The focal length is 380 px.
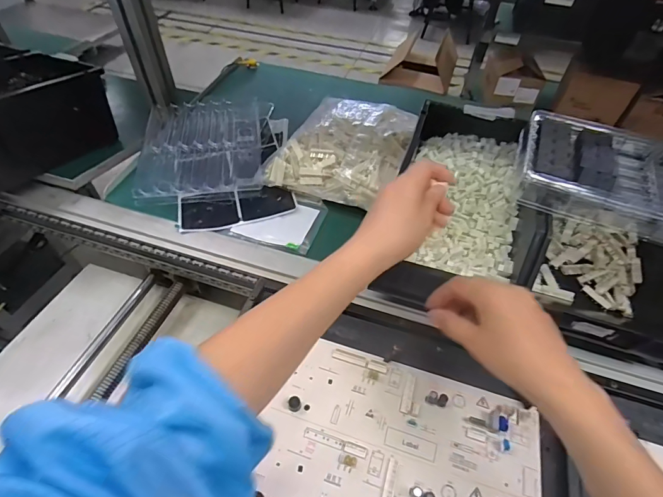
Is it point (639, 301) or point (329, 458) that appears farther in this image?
point (639, 301)

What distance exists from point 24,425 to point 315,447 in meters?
0.24

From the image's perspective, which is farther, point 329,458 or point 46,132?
point 46,132

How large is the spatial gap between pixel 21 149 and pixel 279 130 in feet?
1.19

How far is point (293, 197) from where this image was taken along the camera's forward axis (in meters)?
0.54

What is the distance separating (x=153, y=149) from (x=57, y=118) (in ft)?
0.44

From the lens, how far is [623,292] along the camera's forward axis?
0.44m

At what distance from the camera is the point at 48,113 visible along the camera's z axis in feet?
1.71

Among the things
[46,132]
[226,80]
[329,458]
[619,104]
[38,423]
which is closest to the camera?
[38,423]

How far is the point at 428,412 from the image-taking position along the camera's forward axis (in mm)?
364

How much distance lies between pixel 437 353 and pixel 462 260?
10.8 centimetres

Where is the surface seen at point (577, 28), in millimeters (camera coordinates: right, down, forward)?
(985, -882, 1500)

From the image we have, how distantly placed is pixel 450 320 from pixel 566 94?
74.38 inches

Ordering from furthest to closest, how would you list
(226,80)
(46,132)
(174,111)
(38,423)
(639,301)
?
(226,80)
(174,111)
(46,132)
(639,301)
(38,423)

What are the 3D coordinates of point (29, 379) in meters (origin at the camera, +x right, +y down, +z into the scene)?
(-0.415, 0.180, 0.522)

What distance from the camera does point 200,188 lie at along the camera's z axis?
1.658 ft

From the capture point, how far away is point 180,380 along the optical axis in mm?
214

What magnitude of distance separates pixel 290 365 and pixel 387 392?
0.486 ft

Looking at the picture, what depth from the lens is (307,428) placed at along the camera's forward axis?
35.4 centimetres

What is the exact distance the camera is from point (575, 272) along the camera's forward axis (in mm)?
470

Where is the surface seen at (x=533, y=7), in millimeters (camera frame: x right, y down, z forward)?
(834, -996, 1549)

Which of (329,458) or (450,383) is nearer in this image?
(329,458)

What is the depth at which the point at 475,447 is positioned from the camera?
13.59 inches
